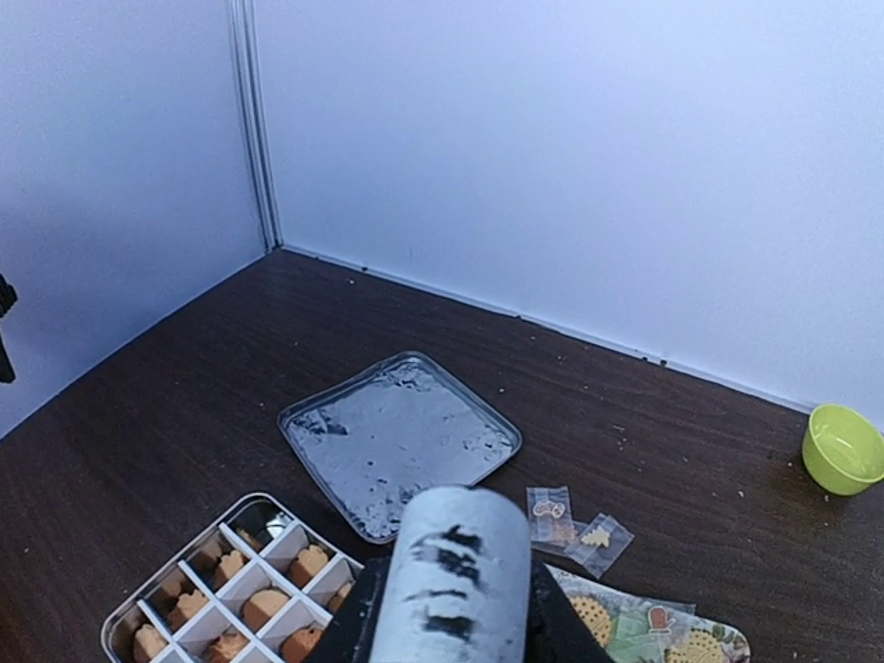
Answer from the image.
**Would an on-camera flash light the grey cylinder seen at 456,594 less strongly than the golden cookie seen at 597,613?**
No.

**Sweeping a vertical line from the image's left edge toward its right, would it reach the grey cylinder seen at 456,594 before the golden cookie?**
Yes.

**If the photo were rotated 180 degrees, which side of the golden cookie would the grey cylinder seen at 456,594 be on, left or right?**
Right.

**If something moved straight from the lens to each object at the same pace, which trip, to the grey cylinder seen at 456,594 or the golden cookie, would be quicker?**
The grey cylinder.

